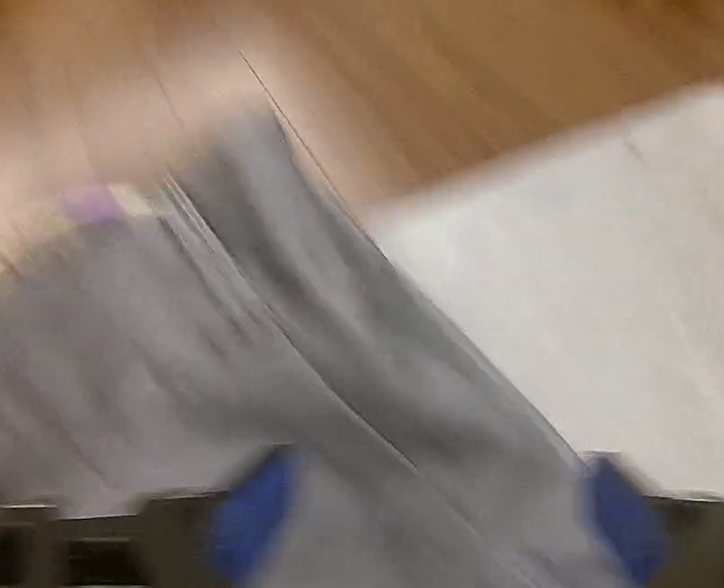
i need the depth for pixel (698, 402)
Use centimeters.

37.9 centimetres

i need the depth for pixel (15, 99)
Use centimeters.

127.6 centimetres

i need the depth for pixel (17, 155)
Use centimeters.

117.9 centimetres

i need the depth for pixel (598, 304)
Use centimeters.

42.0 centimetres

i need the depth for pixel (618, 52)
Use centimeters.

128.7 centimetres

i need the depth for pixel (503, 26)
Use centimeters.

133.0 centimetres

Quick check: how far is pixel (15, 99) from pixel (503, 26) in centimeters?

104.7 centimetres

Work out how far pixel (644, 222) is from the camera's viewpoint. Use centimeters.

45.7 centimetres

